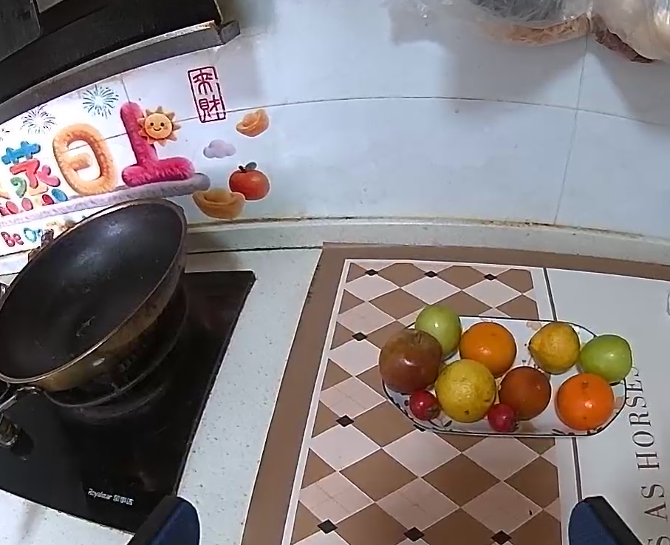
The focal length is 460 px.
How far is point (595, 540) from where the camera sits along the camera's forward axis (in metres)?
0.08

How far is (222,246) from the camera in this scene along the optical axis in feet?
2.40

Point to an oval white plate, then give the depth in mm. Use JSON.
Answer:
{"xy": [593, 431], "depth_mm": 404}

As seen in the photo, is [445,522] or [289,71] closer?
[445,522]

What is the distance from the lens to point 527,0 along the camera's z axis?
332 millimetres

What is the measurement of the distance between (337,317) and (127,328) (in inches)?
10.61

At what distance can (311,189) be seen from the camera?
65.4 cm

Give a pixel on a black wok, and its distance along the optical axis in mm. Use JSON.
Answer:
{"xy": [87, 294], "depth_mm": 591}

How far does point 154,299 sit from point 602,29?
0.56m

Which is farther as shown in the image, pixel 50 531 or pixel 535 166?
pixel 535 166

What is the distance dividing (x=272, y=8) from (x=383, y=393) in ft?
1.55

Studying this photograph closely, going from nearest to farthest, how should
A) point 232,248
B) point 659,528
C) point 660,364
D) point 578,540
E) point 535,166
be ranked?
1. point 578,540
2. point 659,528
3. point 660,364
4. point 535,166
5. point 232,248

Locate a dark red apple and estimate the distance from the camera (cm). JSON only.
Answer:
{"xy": [410, 359], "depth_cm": 43.1}

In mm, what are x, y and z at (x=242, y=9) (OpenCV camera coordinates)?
(-117, -326, 481)

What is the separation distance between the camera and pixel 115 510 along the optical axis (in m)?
0.41

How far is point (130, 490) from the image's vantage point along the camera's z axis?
428mm

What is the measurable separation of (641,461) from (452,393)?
23.0 centimetres

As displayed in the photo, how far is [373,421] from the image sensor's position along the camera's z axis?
1.514 feet

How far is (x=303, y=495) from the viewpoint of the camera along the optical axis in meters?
0.41

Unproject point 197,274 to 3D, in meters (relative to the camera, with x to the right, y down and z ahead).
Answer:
(-0.217, -0.002, 0.697)
